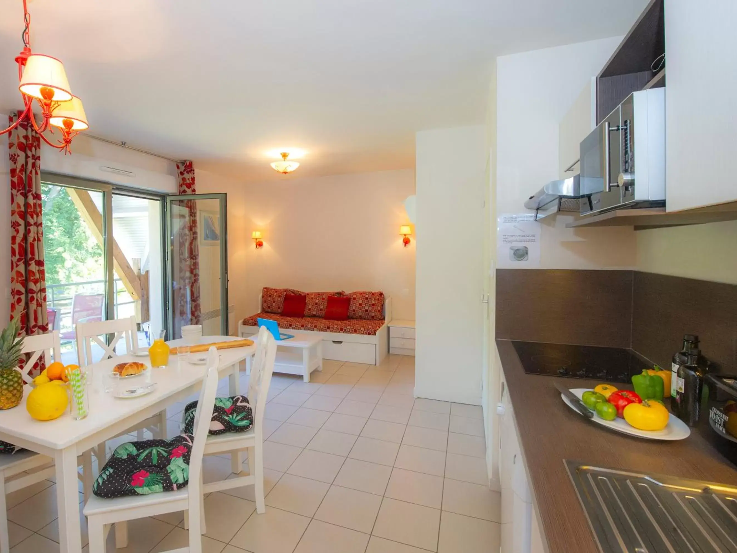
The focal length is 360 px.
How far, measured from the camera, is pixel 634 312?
1884 mm

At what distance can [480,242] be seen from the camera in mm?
3235

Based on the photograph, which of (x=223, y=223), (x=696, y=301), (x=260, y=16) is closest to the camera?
(x=696, y=301)

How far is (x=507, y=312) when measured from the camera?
2060 mm

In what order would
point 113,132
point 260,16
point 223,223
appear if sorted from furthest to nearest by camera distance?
point 223,223 → point 113,132 → point 260,16

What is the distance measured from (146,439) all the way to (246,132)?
268cm

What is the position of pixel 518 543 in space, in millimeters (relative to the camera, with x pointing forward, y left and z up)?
(1044, -416, -747)

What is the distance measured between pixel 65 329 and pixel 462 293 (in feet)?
14.4

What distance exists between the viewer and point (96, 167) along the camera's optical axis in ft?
10.9

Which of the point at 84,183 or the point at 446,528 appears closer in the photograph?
the point at 446,528

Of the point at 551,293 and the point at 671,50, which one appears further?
the point at 551,293

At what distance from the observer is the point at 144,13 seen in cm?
158

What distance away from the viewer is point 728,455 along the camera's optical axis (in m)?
0.97

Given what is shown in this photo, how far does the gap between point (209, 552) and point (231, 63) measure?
2.53 m

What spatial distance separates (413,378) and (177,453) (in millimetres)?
2813

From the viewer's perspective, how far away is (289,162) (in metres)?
3.77

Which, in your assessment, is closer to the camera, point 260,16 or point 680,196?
point 680,196

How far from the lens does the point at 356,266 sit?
5411 mm

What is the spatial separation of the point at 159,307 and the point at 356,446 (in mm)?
3336

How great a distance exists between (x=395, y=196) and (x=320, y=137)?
1.86 m

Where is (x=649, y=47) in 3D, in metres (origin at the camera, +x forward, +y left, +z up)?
(1.23, -0.91, 0.74)

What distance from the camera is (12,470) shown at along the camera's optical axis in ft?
5.07

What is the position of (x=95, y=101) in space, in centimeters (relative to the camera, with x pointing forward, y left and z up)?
(252, 196, 126)
